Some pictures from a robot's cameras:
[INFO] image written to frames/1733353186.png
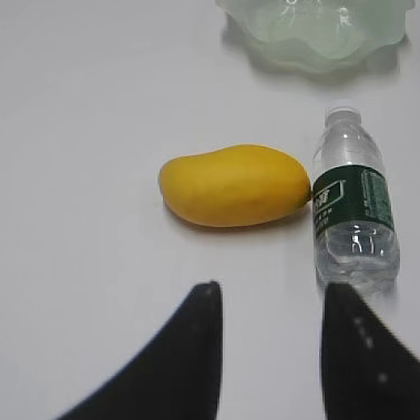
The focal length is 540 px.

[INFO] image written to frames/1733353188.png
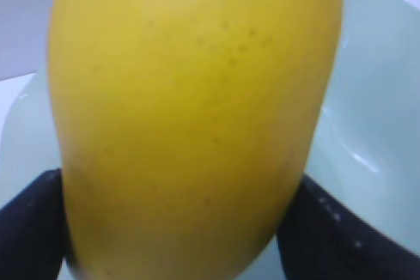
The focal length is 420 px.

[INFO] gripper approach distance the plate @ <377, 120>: 89 mm
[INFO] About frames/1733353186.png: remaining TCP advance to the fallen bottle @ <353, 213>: 251 mm
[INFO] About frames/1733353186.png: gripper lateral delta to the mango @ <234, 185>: 23 mm left
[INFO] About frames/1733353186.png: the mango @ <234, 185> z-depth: 406 mm
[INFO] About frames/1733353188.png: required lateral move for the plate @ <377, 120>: right
